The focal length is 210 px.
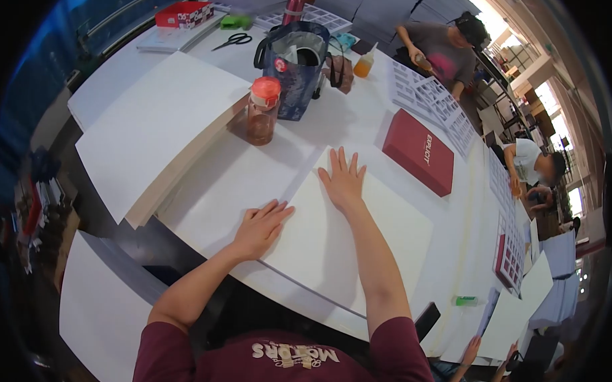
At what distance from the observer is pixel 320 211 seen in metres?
0.48

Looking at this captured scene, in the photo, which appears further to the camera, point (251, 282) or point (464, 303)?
point (464, 303)

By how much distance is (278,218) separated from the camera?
0.44 meters

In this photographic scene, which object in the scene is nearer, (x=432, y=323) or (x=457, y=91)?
(x=432, y=323)

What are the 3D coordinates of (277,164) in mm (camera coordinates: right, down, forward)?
(-77, -71, 543)

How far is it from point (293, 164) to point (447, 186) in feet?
1.82

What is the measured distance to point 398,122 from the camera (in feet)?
2.16

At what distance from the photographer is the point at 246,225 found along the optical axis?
1.427ft

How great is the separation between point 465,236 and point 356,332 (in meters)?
0.54

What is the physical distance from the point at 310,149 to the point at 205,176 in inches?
11.82

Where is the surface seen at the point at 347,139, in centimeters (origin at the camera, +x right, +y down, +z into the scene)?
(13.2, -16.3, 63.4)

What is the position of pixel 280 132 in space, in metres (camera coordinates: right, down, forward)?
(-0.073, -0.174, 0.588)

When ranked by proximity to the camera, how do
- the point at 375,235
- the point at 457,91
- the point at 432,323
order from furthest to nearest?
the point at 457,91 → the point at 432,323 → the point at 375,235

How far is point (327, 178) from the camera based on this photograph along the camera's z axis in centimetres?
50.0

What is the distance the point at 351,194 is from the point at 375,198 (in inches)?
4.94

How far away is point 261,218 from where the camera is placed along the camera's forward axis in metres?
0.44

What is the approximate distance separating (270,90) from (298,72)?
7.9 centimetres

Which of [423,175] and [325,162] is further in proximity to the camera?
[423,175]

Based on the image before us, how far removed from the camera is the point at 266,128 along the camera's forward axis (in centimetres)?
50.6

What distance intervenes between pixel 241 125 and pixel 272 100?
0.638ft

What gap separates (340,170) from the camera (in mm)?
516

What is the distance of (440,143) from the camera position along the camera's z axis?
0.68 m

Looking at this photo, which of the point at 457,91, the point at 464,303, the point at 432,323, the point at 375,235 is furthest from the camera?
the point at 457,91
